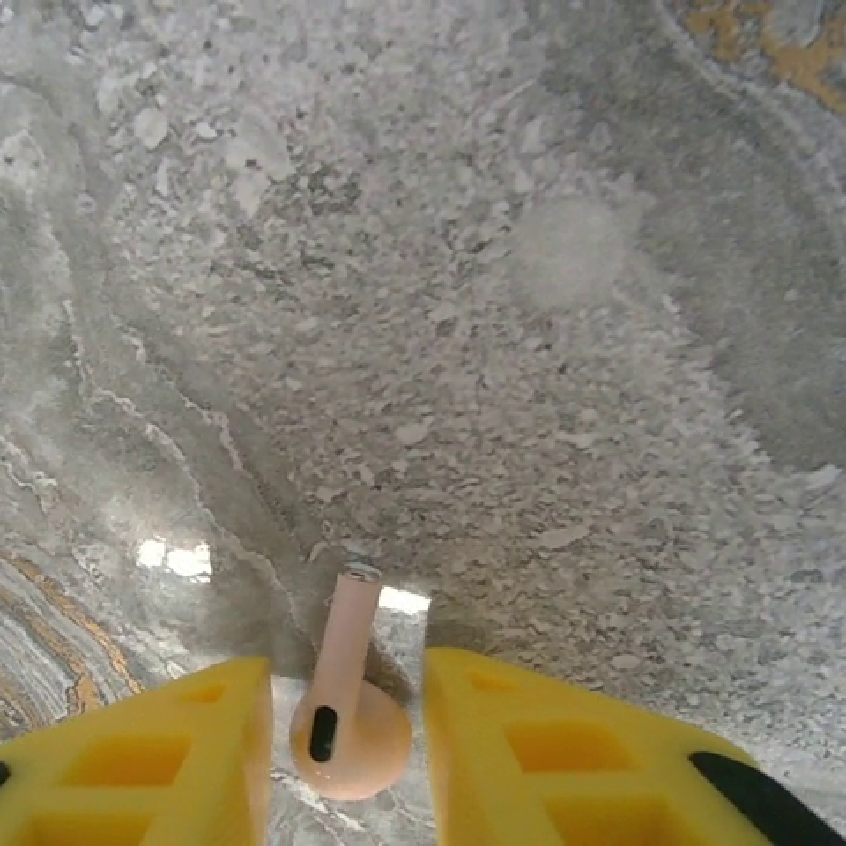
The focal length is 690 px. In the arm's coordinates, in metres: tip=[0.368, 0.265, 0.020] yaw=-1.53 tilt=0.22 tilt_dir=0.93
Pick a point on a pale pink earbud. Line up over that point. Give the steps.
Pale pink earbud: at (349, 732)
Spot straight below the gripper: (346, 684)
Error right in the picture ~ 0.002 m
Error up in the picture ~ -0.004 m
Picture right, in the arm's axes = (cos(yaw), sin(yaw)) = (cos(-1.53), sin(-1.53)) = (0.041, -0.999)
Picture up, in the arm's axes = (-sin(yaw), cos(yaw)) = (0.999, 0.041)
Move = error right * picture right + error up * picture up = 0.002 * (0.041, -0.999) + (-0.004) * (0.999, 0.041) = (-0.004, -0.002) m
Goal = tip + move = (0.368, 0.265) + (-0.004, -0.002) = (0.364, 0.263) m
Distance to move = sqrt((-0.004)**2 + (-0.002)**2) = 0.004 m
Lined up before the move (within 0.02 m)? 0.004 < 0.02, so yes
